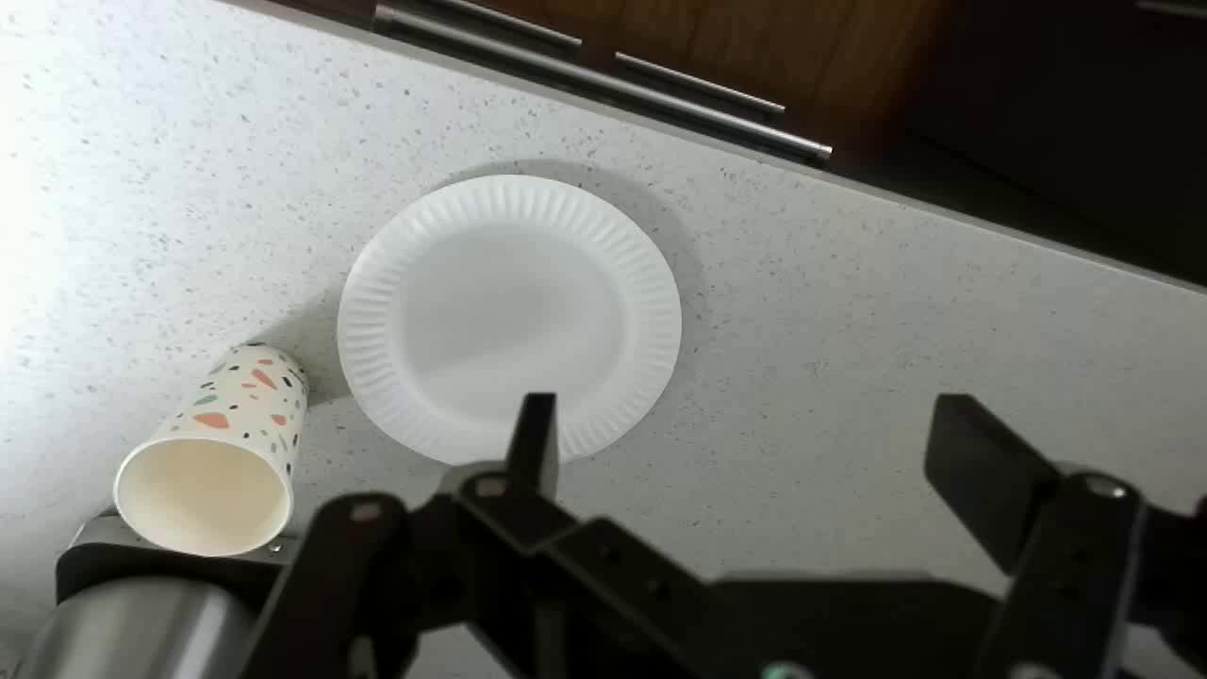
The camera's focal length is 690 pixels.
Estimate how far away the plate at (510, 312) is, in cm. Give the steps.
Real span ≈ 22.3 cm
Opposite edges: (336, 323), (681, 314)
Span in the image = √((681 − 336)² + (323 − 314)²) = 345 px
Depth = focal length × real span ÷ span in the image = 690 × 22.3 ÷ 345 = 44.6 cm
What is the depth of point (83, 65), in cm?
35.6
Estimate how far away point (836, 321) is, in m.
0.51
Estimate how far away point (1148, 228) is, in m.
0.58
